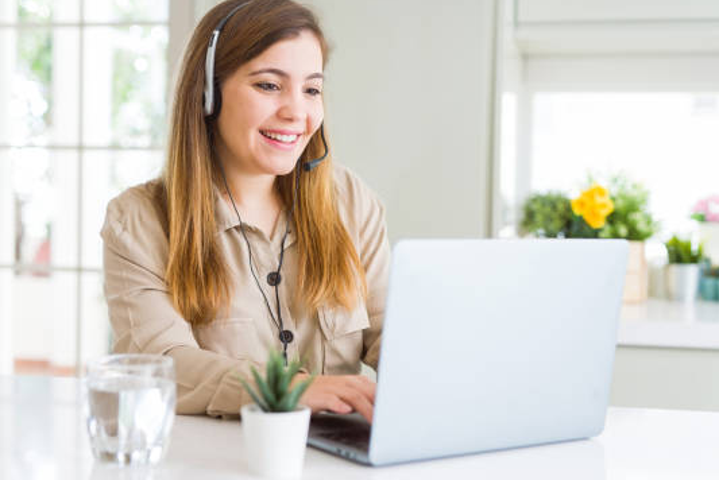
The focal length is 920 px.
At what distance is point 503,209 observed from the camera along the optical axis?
257 centimetres

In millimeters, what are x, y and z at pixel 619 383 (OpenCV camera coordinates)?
(660, 364, 2337)

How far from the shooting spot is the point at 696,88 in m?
2.95

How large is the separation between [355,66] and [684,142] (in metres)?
1.18

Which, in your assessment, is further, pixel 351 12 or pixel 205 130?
pixel 351 12

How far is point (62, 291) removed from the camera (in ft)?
22.7

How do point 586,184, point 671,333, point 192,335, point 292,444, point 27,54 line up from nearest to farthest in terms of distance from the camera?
1. point 292,444
2. point 192,335
3. point 671,333
4. point 586,184
5. point 27,54

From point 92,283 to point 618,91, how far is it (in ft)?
11.3

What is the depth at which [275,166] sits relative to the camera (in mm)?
1525

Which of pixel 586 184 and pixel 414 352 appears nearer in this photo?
pixel 414 352

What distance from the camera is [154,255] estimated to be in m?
1.44

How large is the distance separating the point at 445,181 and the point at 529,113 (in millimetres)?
669

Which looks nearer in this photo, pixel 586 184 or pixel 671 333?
pixel 671 333

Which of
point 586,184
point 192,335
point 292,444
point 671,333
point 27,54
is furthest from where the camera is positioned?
point 27,54

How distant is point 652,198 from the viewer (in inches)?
118

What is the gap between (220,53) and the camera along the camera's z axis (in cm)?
151

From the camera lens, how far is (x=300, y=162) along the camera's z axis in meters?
1.63

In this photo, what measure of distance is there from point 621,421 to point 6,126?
7.41ft

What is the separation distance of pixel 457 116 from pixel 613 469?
5.24 feet

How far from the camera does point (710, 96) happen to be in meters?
2.96

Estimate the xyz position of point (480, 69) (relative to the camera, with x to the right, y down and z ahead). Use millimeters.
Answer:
(325, -456, 2467)

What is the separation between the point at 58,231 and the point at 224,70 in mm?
4741

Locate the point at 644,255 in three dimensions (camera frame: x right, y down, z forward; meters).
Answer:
(0.82, 0.04, 2.67)
